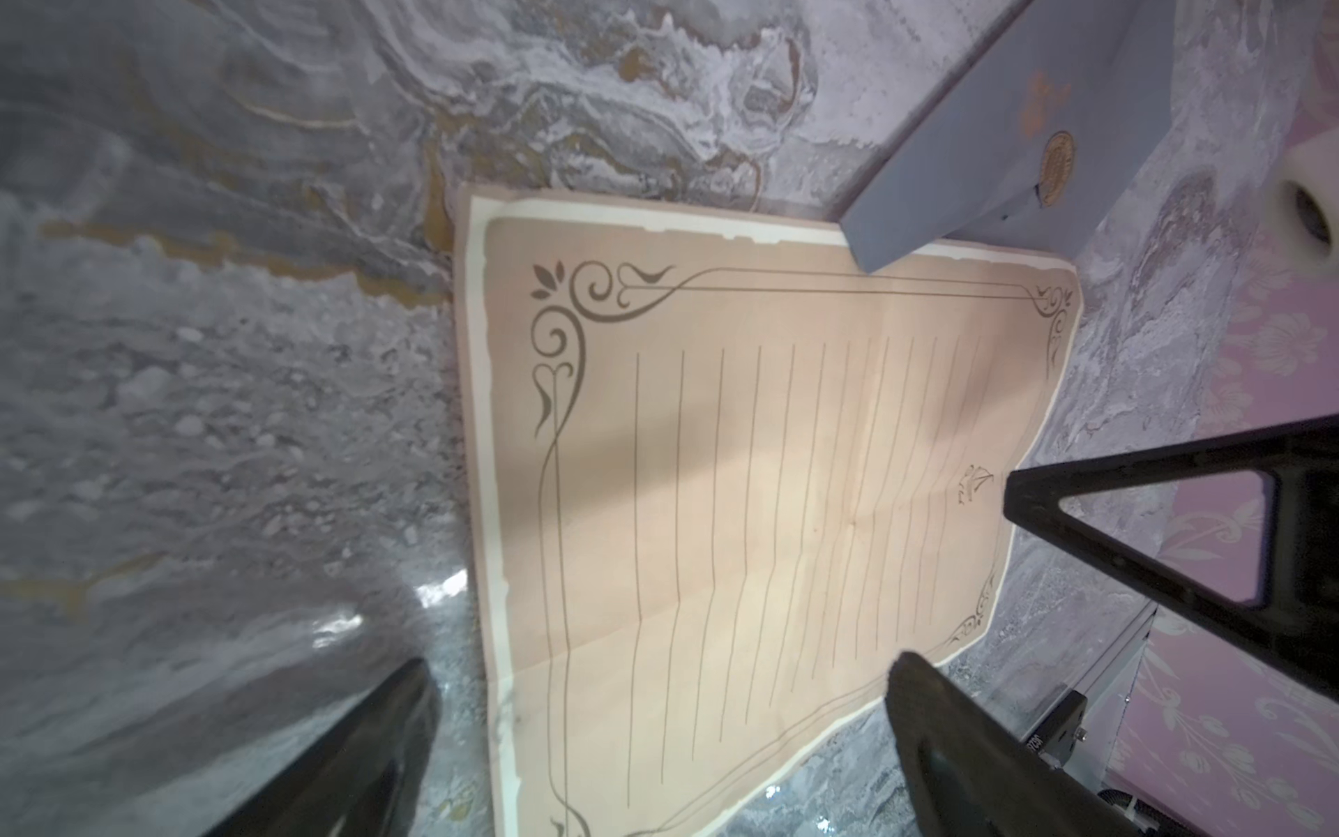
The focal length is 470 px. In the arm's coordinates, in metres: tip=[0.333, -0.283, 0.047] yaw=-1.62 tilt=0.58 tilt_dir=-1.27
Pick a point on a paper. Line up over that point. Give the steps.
Paper: at (750, 425)
Going straight down, the gripper lands at: (602, 592)
Gap right in the image ≈ 0.046 m
Gap up in the image ≈ 0.034 m
Image right, in the arm's axes = (cos(yaw), sin(yaw)) = (cos(-1.62), sin(-1.62)) = (-0.049, -0.999)
Image up, in the arm's axes = (-sin(yaw), cos(yaw)) = (0.999, -0.049)
Move = gap right × image right + gap up × image up = 0.046 × (-0.049, -0.999) + 0.034 × (0.999, -0.049) = (0.032, -0.048) m
Goal = tip + move = (0.333, -0.283) + (0.032, -0.048) = (0.365, -0.331) m
Distance to move = √(0.032² + (-0.048)²) = 0.058 m
Lined up before the move (within 0.02 m)? 0.058 ≥ 0.02, so no
